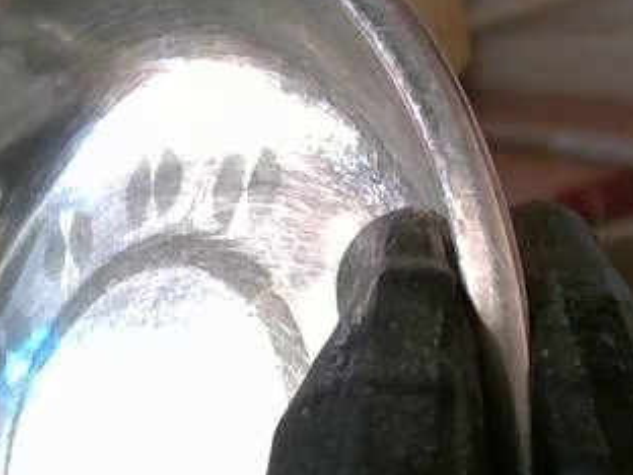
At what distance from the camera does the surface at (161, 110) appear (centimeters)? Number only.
15.6
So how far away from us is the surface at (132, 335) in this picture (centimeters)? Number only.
15.5
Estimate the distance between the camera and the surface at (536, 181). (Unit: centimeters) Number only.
33.5
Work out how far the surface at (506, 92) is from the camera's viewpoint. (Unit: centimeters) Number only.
42.1
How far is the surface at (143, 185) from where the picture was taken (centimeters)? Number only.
15.9
